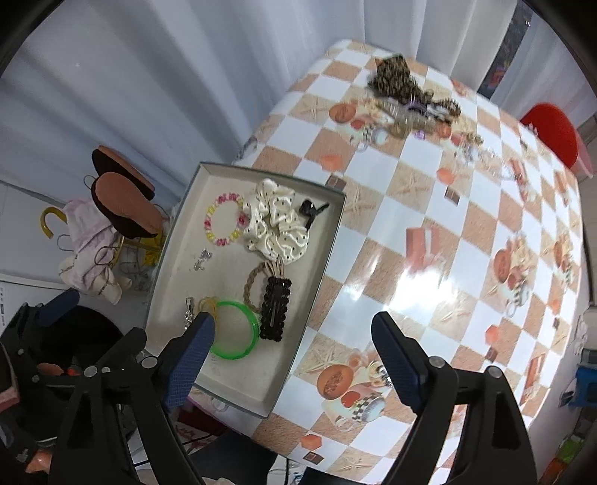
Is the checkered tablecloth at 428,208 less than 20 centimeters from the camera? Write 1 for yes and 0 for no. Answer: 0
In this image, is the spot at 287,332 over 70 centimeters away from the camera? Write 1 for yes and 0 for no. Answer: 0
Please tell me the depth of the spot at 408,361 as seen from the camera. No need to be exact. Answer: 8 centimeters
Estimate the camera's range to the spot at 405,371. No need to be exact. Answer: 8 centimeters
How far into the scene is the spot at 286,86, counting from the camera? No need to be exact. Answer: 38 centimeters
